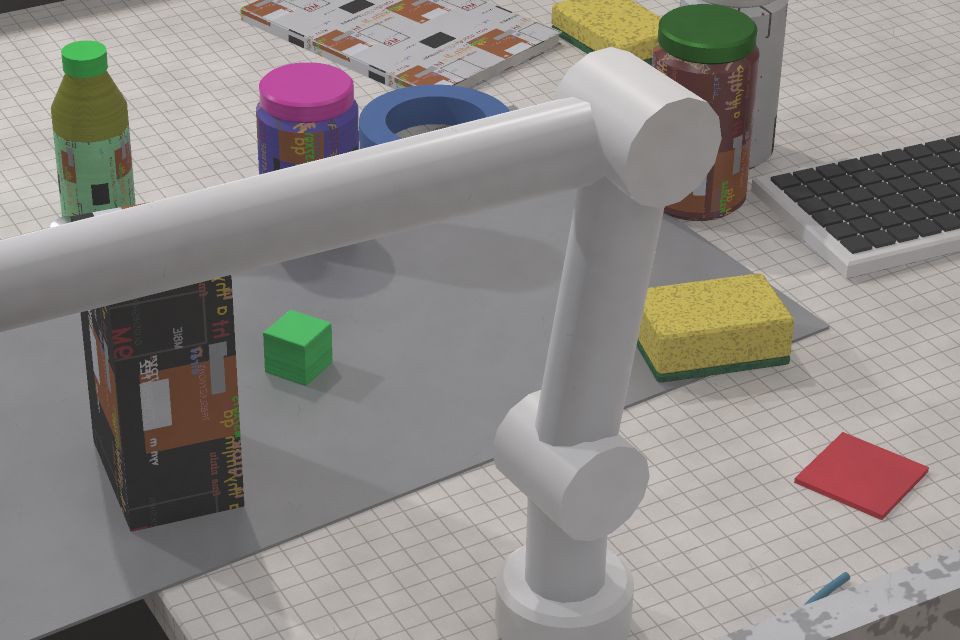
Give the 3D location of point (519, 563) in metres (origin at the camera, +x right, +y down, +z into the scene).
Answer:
(0.022, 0.133, 1.201)

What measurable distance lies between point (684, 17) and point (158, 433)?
513 mm

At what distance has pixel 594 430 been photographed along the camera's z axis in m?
1.12

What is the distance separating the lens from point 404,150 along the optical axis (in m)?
1.05

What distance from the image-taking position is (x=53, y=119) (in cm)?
149.2

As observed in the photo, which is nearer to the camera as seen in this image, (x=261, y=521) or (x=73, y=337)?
(x=261, y=521)

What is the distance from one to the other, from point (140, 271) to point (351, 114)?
1.501 ft

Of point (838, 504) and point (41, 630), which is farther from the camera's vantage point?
point (838, 504)

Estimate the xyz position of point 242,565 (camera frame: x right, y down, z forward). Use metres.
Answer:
(-0.135, 0.139, 1.251)

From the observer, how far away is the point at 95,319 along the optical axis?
1.24 meters

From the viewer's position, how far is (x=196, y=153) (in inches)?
64.99

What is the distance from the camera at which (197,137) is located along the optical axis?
5.484 feet

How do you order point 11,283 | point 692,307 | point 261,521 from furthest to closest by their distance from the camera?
point 692,307 > point 261,521 > point 11,283

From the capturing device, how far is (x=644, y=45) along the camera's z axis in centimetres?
176.7

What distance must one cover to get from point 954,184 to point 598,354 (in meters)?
0.58

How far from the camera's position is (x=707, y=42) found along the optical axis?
1498 millimetres

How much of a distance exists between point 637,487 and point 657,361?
0.867 feet
